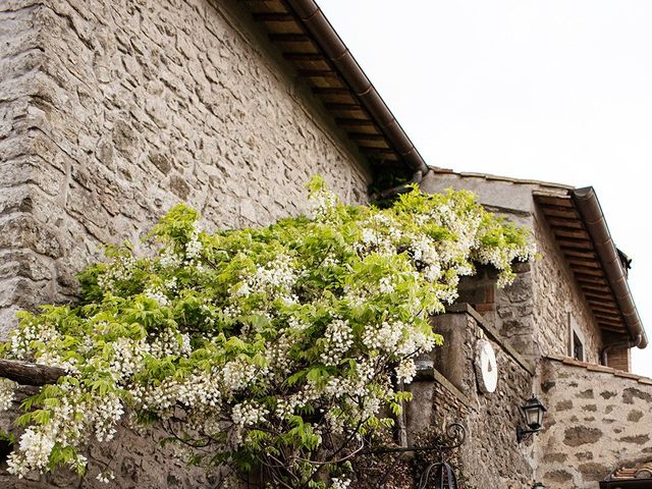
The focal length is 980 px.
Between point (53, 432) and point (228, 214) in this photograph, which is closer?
point (53, 432)

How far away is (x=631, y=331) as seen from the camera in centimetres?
1392

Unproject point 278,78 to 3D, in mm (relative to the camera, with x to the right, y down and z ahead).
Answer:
(-415, -1452, 8633)

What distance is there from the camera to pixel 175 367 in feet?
16.6

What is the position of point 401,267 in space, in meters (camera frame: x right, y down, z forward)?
(0.43, 0.13, 5.57)

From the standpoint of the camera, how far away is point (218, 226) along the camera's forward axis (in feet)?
24.2

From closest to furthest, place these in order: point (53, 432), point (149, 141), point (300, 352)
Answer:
point (53, 432)
point (300, 352)
point (149, 141)

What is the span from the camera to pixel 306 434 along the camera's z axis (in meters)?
5.21

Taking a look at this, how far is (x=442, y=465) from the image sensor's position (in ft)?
22.3

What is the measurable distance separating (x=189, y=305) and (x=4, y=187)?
127cm

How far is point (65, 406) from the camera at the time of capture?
4.55 m

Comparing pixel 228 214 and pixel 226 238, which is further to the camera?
pixel 228 214

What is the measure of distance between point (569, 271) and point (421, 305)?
22.7 ft

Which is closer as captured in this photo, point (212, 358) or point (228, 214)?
point (212, 358)

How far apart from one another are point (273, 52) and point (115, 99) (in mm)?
2415

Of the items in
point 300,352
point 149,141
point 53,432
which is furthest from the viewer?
point 149,141

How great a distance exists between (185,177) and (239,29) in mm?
1692

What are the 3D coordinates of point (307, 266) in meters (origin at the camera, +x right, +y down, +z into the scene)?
(-0.12, 0.13, 6.02)

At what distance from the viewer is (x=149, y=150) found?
6723mm

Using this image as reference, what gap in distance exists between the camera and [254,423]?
17.5ft

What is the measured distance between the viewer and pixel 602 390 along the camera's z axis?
9859 mm

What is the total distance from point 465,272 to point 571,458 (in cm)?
281

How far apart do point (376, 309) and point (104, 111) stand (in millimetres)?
2372
